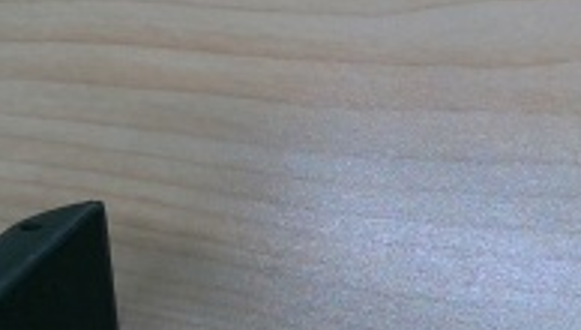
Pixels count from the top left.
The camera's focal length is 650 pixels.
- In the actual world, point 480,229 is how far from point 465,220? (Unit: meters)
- 0.004 m.
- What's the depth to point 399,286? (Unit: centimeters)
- 13.0 cm.
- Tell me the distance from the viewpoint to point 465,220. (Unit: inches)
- 5.3 in.
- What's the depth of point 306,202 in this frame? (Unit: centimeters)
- 14.1 cm.
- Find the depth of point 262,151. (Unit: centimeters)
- 14.9 cm.
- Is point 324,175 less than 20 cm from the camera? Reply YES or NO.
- YES.
